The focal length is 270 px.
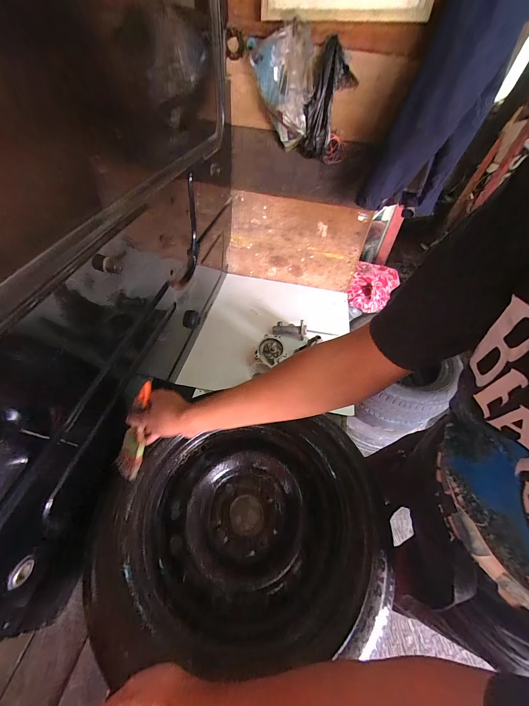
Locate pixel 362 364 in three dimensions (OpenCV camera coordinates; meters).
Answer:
(0.126, 0.015, 0.350)

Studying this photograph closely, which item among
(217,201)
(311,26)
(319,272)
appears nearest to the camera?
(311,26)

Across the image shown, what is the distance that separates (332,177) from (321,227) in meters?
0.166

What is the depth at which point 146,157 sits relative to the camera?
45.32 inches

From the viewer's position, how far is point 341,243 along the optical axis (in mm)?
1063

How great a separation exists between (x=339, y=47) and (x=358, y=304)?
139.1 centimetres

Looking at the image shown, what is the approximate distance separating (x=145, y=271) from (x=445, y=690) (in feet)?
4.556

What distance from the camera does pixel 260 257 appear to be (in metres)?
1.169

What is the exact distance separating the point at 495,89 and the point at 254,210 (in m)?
0.708

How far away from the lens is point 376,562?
44.9 cm

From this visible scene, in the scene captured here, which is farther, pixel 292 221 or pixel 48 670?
pixel 292 221

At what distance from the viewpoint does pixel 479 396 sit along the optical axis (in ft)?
0.897

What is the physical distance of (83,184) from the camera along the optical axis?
1229 mm

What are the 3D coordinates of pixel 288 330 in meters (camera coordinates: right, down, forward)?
(0.089, -0.083, 1.000)

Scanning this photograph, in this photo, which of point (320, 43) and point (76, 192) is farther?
point (76, 192)

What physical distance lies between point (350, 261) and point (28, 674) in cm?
134.0

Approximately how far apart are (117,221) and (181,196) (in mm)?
673

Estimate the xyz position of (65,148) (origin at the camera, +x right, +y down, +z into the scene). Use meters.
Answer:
(-0.765, -0.785, 1.041)

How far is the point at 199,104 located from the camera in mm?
799

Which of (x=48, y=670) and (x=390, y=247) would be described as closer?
(x=48, y=670)

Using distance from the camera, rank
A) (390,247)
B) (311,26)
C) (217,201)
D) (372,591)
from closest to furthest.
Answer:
(372,591)
(311,26)
(217,201)
(390,247)

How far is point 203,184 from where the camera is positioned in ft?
2.996

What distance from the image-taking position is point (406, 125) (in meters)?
0.686
